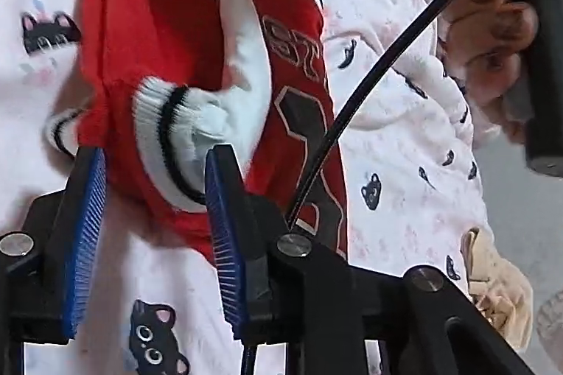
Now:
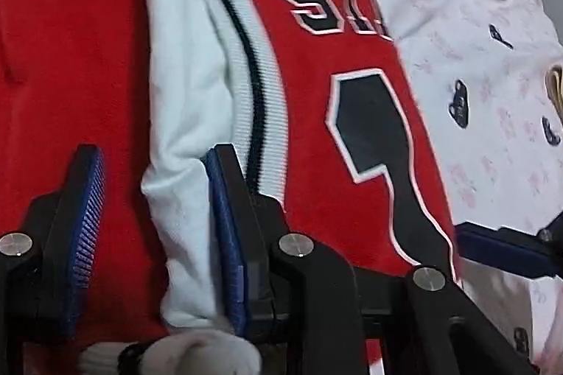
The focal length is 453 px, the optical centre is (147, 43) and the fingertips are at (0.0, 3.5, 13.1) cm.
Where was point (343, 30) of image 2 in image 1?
[298, 67]
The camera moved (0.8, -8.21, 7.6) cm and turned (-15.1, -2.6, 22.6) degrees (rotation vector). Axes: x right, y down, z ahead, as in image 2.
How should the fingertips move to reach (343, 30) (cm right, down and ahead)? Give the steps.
Match in image 1: (298, 67)
Lens distortion: large, but it mostly cancels out here
Without the rotation = (298, 67) rotated by (15.1, 2.6, -22.6) degrees = (300, -120)
Disparity in y = -120 - 30 = -150 px
Pixels from centre = -120 - 43 = -163 px
Depth = (focal length × move down - pixels from centre × move ahead) / disparity = (453 × (-8.21) - (-163) × 7.6) / (-150) = (-3719.13 - (-1238.8)) / (-150) = -2480.33 / (-150) = 16.5 cm
Right of the camera ≈ 7.6 cm
Down from the camera ≈ -0.5 cm
Offset = (right, down, depth) - fingertips = (7.6, -0.5, 16.5) - (0.0, 3.5, 13.1) = (7.6, -4.0, 3.4) cm
Between the fingers? no
